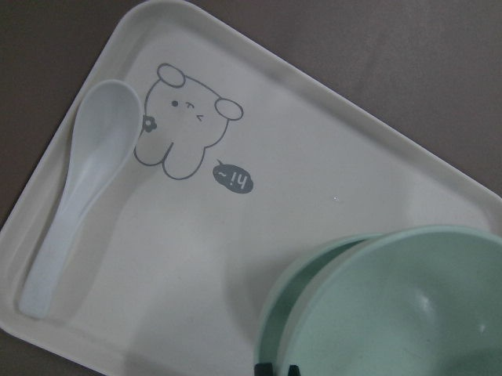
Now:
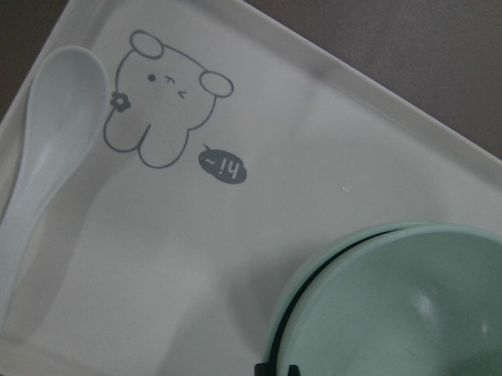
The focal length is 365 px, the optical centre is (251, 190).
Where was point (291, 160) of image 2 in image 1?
[290, 173]
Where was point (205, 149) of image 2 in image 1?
[219, 163]
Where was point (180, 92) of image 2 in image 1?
[198, 116]
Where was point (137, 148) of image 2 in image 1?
[162, 162]
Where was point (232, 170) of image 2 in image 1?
[241, 182]
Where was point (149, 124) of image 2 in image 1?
[172, 142]
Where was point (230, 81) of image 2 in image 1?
[241, 106]
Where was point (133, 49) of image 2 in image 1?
[160, 79]
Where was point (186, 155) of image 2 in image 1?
[202, 169]
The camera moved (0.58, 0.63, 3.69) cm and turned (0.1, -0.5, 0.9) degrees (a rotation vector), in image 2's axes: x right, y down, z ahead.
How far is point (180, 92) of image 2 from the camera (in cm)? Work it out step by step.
Same point in image 1: (198, 116)
Lens distortion: small
Without the rotation = (198, 116) rotated by (-0.1, 0.5, -0.9) degrees = (200, 118)
Shift in y = 118 − 92 = 26 px
Pixels from centre = 118 − 190 = -72 px
Depth = (focal length × move down − pixels from centre × move ahead) ÷ shift = (365 × 0.63 − (-72) × 3.69) ÷ 26 = (229.95 − (-265.68)) ÷ 26 = 495.63 ÷ 26 = 19.1 cm
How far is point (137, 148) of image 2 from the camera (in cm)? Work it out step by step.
Same point in image 1: (162, 162)
Lens distortion: small
Without the rotation = (162, 162) rotated by (-0.1, 0.5, -0.9) degrees = (165, 164)
Shift in x = 165 − 137 = 28 px
Pixels from centre = 165 − 251 = -86 px
Depth = (focal length × move right − pixels from centre × move ahead) ÷ shift = (365 × 0.58 − (-86) × 3.69) ÷ 28 = (211.7 − (-317.34)) ÷ 28 = 529.04 ÷ 28 = 18.9 cm
